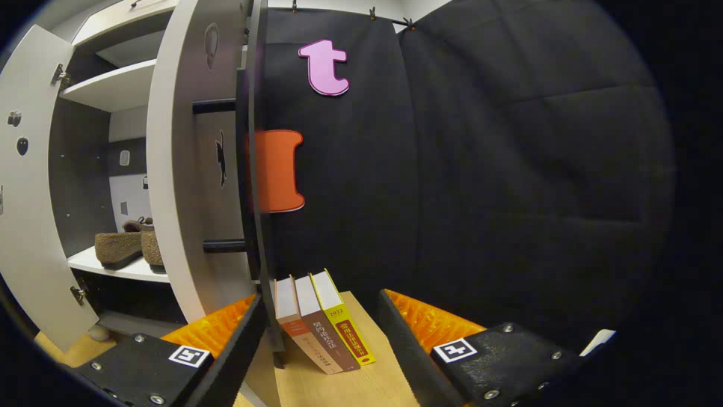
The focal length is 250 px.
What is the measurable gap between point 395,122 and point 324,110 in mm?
254

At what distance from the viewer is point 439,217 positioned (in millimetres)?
837

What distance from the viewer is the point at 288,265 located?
693 millimetres

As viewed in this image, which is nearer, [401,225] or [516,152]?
[516,152]

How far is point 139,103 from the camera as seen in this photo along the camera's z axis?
392 millimetres

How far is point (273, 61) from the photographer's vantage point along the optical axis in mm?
591

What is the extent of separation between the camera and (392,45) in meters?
0.773

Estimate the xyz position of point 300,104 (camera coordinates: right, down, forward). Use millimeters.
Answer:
(-178, -341, 645)

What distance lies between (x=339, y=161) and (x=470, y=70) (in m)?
0.589

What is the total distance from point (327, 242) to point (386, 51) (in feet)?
2.753

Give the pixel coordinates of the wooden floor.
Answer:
(346, 402)

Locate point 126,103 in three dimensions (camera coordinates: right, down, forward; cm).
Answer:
(-64.3, -30.8, 35.7)

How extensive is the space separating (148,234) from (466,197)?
0.859 metres

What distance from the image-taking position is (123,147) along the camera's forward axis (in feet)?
1.401

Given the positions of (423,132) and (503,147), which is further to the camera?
(423,132)

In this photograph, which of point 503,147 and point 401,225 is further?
point 401,225

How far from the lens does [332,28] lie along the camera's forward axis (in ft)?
2.178

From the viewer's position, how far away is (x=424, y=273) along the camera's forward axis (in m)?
0.890
